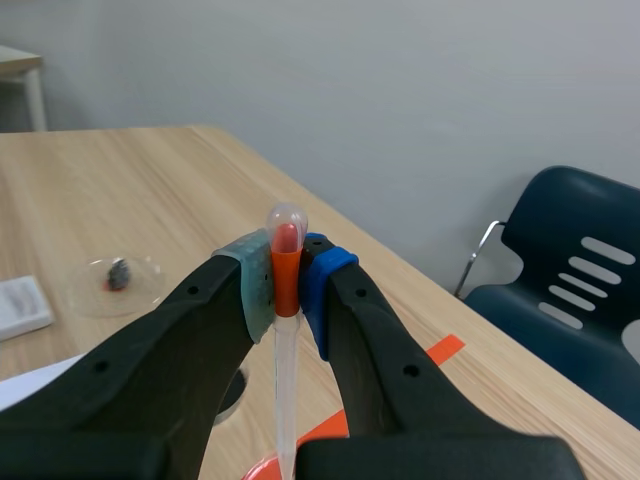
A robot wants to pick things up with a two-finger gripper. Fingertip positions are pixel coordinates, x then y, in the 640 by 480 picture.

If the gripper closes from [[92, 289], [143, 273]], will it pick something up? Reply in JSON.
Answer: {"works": true}

